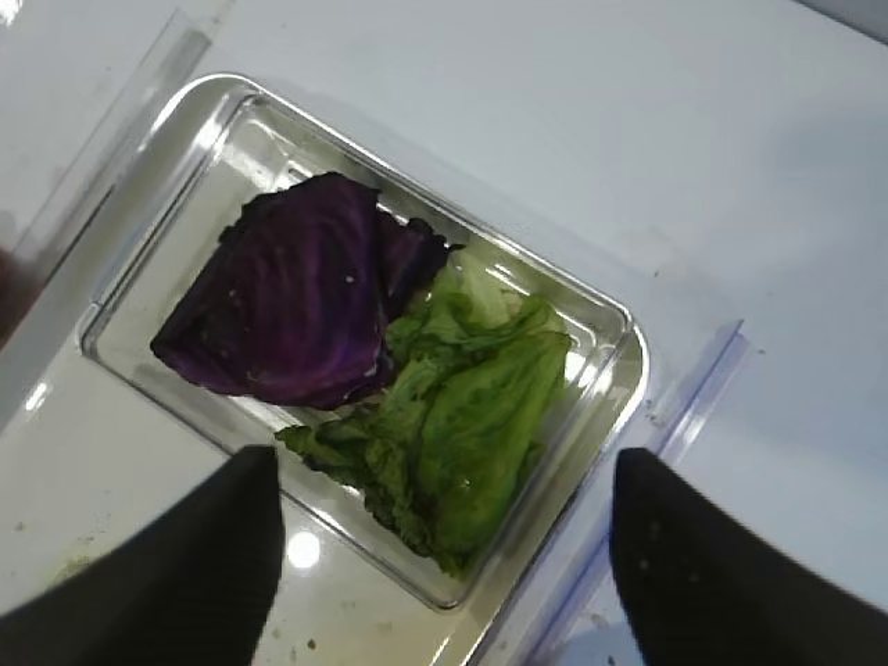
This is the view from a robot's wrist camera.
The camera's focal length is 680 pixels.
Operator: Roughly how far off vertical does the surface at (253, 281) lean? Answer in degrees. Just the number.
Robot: 67
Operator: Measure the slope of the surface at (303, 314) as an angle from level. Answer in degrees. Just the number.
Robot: 9
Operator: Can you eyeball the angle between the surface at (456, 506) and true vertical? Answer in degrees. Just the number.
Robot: 72
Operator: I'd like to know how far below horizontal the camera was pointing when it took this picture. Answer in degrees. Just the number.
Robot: 80
